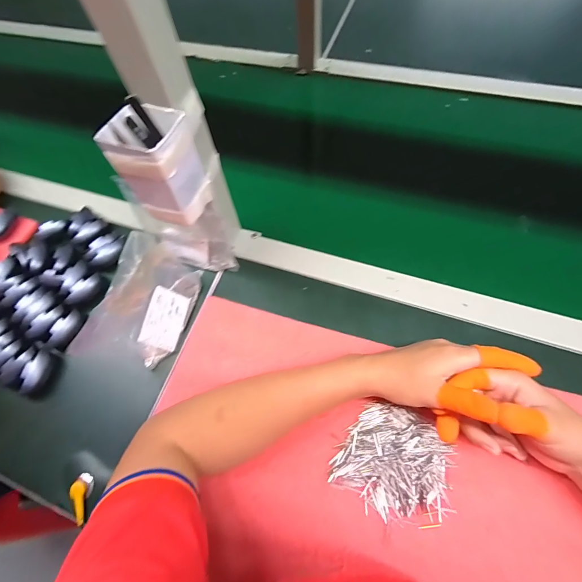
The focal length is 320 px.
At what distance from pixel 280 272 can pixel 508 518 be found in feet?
1.155

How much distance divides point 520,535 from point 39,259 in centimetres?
65.5

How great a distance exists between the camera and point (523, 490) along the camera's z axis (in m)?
0.327

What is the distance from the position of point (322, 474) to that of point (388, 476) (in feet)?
0.219

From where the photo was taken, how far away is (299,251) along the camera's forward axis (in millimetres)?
459

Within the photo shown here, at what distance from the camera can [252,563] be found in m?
0.314

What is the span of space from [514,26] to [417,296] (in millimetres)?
1039

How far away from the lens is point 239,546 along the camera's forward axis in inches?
12.54

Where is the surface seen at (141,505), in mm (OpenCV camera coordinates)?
(-103, 147, 224)

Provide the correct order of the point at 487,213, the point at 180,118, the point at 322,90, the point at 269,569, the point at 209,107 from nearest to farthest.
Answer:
the point at 180,118 → the point at 269,569 → the point at 487,213 → the point at 209,107 → the point at 322,90

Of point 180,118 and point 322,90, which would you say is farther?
point 322,90

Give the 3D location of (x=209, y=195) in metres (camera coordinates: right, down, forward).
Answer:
(-0.090, -0.106, 0.346)

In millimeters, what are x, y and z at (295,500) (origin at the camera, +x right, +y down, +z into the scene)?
(4, 214, 339)

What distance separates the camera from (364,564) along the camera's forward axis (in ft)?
1.031

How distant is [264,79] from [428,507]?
2.496 feet

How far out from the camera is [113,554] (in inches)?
7.47

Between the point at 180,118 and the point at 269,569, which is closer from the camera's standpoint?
the point at 180,118

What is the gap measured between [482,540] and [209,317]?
358mm

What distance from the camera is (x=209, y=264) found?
443mm

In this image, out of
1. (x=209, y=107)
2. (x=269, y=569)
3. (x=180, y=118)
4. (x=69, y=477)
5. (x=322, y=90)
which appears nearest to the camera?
(x=180, y=118)

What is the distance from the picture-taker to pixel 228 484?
34.4cm

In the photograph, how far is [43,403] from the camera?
15.65 inches
